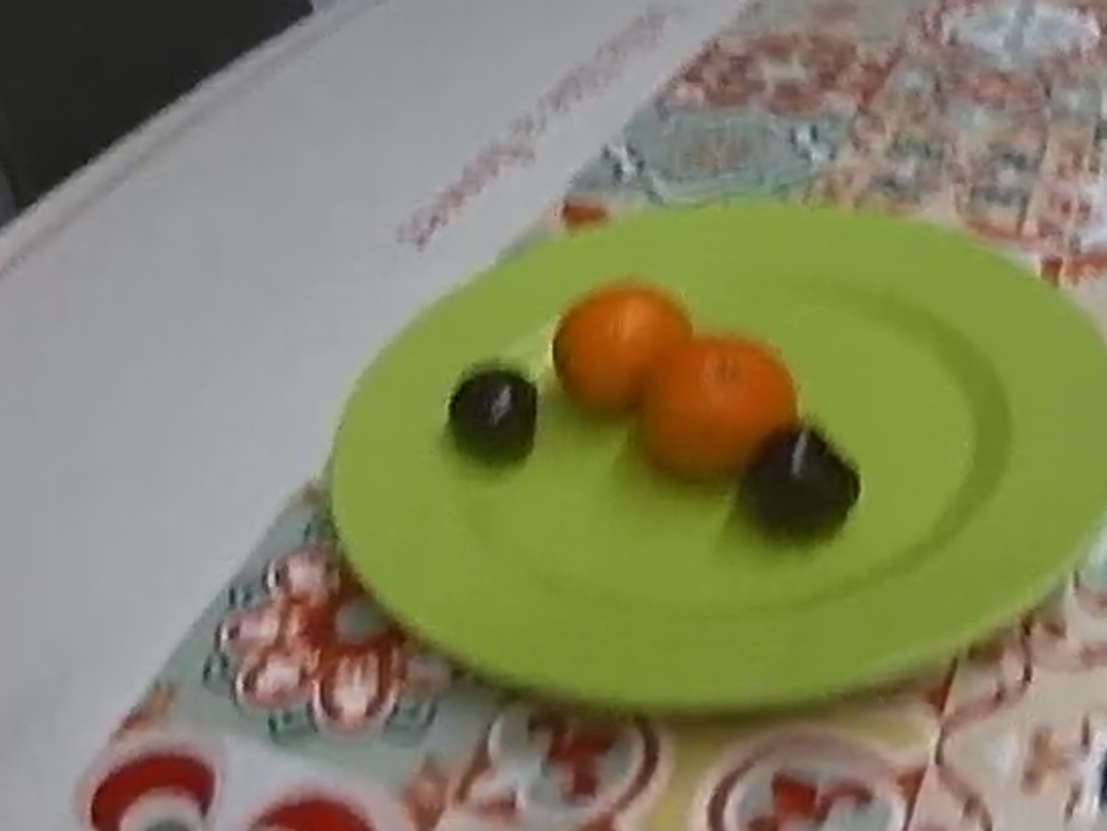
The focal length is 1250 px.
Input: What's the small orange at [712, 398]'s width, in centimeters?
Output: 4.1cm
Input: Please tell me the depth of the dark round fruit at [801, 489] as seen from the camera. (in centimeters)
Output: 30.2cm
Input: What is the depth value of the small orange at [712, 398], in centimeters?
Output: 31.4cm
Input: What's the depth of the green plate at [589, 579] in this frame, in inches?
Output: 12.2in
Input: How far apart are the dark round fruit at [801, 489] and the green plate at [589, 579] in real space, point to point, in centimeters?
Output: 5.8cm
